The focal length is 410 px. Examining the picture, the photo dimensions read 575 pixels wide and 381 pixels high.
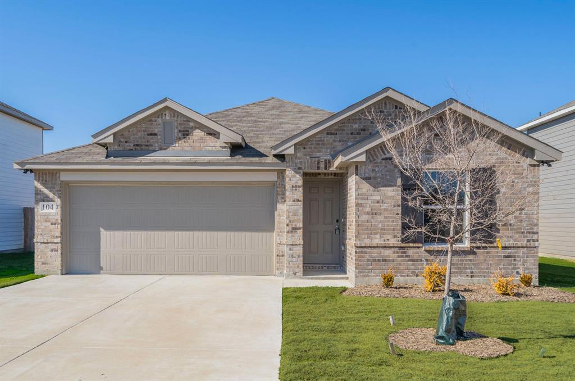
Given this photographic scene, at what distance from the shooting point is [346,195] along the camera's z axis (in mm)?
10992

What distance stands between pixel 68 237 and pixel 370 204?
8335 millimetres

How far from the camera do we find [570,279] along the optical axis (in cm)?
1110

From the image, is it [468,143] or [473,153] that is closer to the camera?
[473,153]

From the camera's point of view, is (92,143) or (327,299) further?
(92,143)

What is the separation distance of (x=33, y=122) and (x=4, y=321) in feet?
47.4

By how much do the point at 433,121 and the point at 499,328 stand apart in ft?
16.0

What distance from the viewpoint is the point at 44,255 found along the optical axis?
11.2 meters

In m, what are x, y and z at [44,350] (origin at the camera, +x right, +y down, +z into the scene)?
(-3.28, 2.16, 5.49)

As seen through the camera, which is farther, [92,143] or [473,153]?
[92,143]

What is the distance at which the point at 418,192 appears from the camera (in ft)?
26.6

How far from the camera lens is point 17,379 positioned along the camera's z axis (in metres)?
4.58

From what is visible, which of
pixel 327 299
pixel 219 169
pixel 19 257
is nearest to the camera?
pixel 327 299

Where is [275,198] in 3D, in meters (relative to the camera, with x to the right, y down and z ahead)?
(-0.31, 0.22, 11.05)

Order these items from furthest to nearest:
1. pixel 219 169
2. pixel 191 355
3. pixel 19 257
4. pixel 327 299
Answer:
1. pixel 19 257
2. pixel 219 169
3. pixel 327 299
4. pixel 191 355

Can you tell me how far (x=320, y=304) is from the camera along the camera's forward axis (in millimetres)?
7875

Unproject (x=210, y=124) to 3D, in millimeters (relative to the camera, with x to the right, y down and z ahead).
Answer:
(-2071, -1770, 10930)

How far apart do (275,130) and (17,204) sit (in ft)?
40.8

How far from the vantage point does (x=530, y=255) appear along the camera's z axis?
31.6ft

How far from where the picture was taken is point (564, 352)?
5.35m

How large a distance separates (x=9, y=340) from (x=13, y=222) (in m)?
13.7

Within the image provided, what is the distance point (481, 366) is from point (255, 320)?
352cm

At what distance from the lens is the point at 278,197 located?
1093 centimetres
